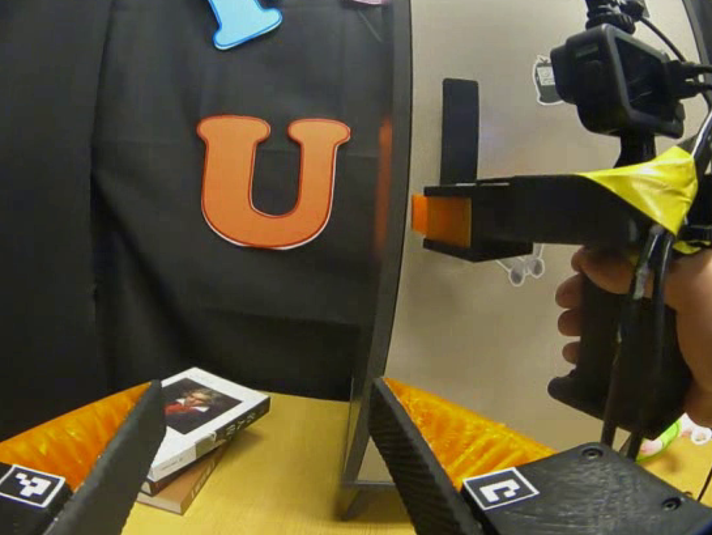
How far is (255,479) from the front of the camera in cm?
54.9

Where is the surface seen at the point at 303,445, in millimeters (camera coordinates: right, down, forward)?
(-75, 351, 661)

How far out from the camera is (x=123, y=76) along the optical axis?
718mm

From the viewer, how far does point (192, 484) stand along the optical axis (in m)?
0.477

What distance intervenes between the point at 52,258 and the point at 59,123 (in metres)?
0.318

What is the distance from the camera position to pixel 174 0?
2.306 feet

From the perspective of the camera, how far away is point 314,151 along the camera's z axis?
0.786 meters

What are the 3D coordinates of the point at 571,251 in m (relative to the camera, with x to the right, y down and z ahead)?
(0.206, -0.009, 0.361)

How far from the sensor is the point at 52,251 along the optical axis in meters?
0.684

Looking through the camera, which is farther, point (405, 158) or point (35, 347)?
point (35, 347)

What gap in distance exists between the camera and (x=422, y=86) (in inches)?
12.66

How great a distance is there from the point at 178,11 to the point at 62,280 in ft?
2.423

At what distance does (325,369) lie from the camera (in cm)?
86.3

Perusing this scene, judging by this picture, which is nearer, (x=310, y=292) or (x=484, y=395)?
(x=484, y=395)

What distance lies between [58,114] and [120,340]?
598 millimetres

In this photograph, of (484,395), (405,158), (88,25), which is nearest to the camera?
(405,158)

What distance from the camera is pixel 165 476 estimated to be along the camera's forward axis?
45.1cm

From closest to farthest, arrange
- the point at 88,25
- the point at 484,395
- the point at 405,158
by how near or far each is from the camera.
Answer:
the point at 405,158
the point at 484,395
the point at 88,25

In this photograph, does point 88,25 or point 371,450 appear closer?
point 371,450

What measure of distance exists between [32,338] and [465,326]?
0.816 metres

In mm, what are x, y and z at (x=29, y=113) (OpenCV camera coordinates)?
(-616, -317, 563)

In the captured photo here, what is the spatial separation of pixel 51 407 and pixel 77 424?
0.911 meters

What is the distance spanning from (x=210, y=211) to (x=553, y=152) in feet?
2.181
